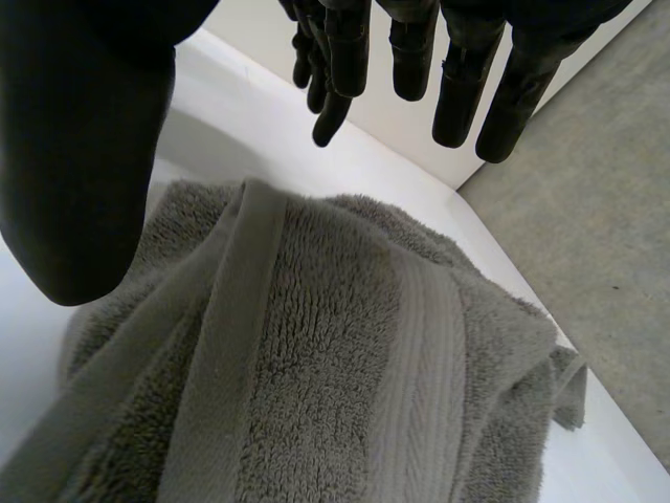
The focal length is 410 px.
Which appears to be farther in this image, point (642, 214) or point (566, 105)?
point (566, 105)

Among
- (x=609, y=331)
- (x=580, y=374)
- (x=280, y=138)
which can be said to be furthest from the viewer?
(x=609, y=331)

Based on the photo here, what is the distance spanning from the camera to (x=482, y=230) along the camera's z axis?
777 mm

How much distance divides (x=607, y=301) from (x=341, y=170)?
44.6cm

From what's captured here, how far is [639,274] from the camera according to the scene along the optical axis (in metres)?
0.59

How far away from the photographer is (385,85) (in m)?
0.68

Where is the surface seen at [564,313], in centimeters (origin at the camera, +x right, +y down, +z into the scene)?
(37.1, 10.5, 65.2)

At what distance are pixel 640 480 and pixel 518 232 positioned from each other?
0.42 metres

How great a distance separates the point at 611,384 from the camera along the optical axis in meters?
0.57

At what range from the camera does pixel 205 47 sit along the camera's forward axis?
52.4cm

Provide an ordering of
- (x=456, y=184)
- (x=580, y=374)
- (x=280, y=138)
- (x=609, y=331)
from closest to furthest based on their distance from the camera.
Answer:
(x=580, y=374)
(x=280, y=138)
(x=609, y=331)
(x=456, y=184)

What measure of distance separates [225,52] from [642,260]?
25.89 inches

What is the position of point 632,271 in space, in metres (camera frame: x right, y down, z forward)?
(0.441, 0.035, 0.597)

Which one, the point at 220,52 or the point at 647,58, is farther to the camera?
the point at 647,58

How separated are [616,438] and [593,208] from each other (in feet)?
1.18

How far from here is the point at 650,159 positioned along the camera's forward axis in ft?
2.05

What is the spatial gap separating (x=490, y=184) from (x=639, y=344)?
15.51 inches

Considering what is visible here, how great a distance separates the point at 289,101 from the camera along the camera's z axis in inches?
22.76

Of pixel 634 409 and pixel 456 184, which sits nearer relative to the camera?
pixel 634 409

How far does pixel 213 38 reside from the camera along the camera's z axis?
1.850 feet

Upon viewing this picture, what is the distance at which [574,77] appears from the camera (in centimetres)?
76.4

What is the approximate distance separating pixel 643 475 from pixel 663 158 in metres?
0.44

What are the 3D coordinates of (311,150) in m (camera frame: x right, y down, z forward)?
(-0.024, -0.119, 0.504)
